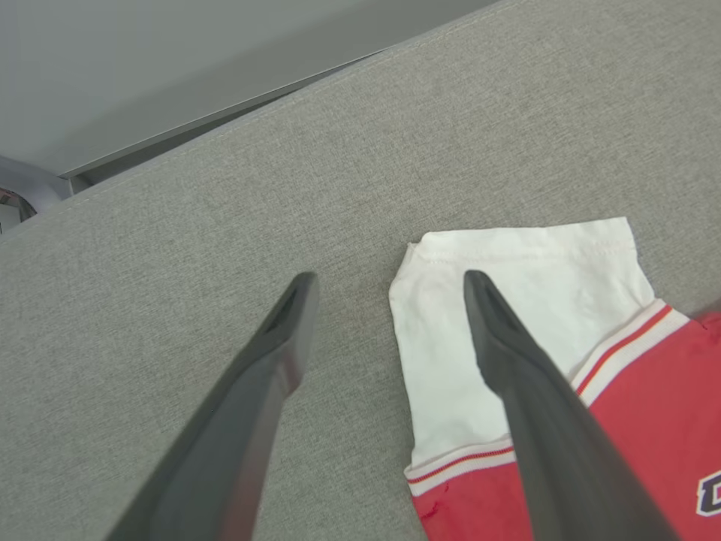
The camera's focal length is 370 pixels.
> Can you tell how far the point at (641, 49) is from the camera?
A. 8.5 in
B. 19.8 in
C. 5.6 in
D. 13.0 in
A.
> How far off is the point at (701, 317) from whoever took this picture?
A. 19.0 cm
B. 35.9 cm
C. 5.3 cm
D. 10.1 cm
A.
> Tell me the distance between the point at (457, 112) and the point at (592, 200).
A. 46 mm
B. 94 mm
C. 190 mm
B.
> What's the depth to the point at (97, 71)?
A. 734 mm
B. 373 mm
B.
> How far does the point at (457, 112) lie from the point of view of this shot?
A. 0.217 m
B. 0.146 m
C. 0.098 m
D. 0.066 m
A.
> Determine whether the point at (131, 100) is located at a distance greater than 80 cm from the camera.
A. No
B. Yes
A.
